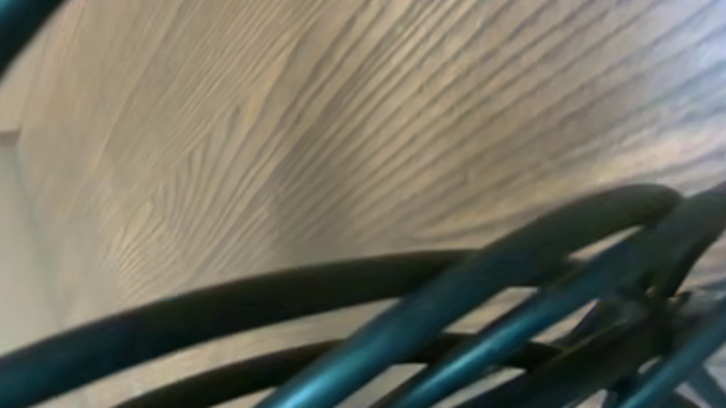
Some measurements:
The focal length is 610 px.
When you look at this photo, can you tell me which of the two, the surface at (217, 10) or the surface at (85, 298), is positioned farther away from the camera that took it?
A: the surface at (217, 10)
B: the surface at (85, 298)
B
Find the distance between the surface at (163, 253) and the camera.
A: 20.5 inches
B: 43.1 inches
A
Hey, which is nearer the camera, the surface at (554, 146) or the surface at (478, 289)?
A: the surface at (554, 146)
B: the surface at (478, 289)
B
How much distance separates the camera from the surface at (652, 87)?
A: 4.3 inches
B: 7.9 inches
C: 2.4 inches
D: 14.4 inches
B
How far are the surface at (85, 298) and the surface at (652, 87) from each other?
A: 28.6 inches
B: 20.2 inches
A
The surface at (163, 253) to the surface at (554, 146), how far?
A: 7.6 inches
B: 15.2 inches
B
